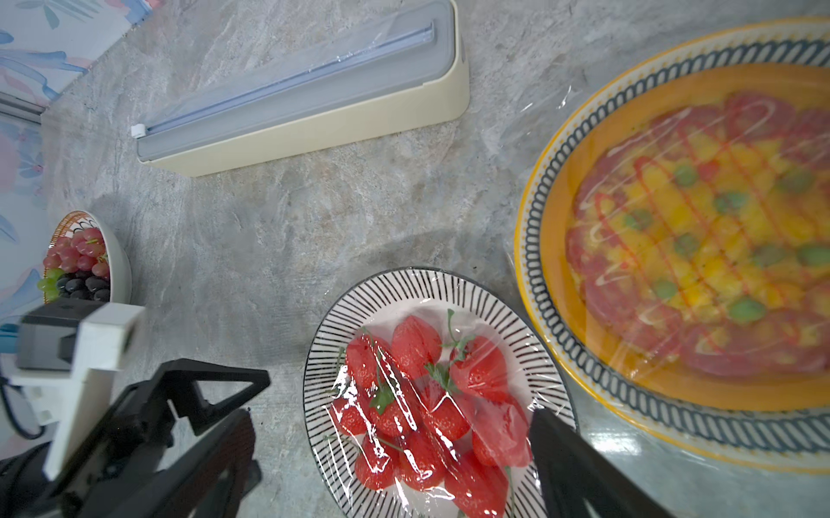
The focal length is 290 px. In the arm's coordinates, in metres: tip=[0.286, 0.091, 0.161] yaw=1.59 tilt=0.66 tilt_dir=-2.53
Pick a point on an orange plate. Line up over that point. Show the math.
Orange plate: pixel (736, 78)
Spot straight below the gripper: (468, 345)
Error right in the picture ~ 0.148 m
Error up in the picture ~ 0.149 m
Picture right, in the arm's axes = (cos(yaw), sin(yaw)) = (cos(1.59), sin(1.59)) = (-0.019, 1.000)
Picture up, in the arm's axes = (-sin(yaw), cos(yaw)) = (-1.000, -0.019)
Move = error right * picture right + error up * picture up = 0.148 * (-0.019, 1.000) + 0.149 * (-1.000, -0.019) = (-0.152, 0.145) m
New position = tip + move = (0.286, 0.091) + (-0.152, 0.145) = (0.134, 0.236) m
Distance to move = sqrt((-0.152)**2 + 0.145**2) = 0.210 m
Lined up to begin with (within 0.02 m)? 0.210 >= 0.02, so no
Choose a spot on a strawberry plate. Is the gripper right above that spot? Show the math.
Strawberry plate: pixel (430, 374)
Spot straight below the gripper: (468, 345)
Error right in the picture ~ -0.026 m
Error up in the picture ~ -0.020 m
Picture right, in the arm's axes = (cos(yaw), sin(yaw)) = (cos(1.59), sin(1.59)) = (-0.019, 1.000)
Picture up, in the arm's axes = (-sin(yaw), cos(yaw)) = (-1.000, -0.019)
Move = error right * picture right + error up * picture up = -0.026 * (-0.019, 1.000) + (-0.020) * (-1.000, -0.019) = (0.020, -0.026) m
New position = tip + move = (0.286, 0.091) + (0.020, -0.026) = (0.306, 0.065) m
Distance to move = sqrt(0.020**2 + (-0.026)**2) = 0.033 m
Lined up (within 0.02 m)? 0.033 >= 0.02, so no
